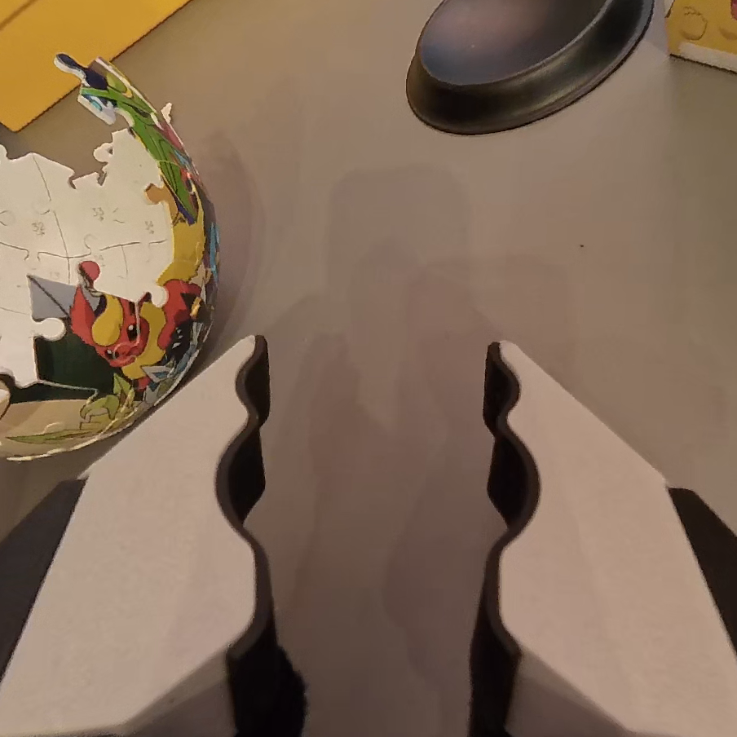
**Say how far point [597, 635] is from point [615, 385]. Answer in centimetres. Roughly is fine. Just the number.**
11

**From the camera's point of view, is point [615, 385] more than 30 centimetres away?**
no

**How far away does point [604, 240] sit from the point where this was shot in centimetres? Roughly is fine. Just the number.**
19

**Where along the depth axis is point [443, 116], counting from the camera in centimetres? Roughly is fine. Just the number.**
25

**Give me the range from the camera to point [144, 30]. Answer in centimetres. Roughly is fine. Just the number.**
43

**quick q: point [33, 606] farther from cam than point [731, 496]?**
no

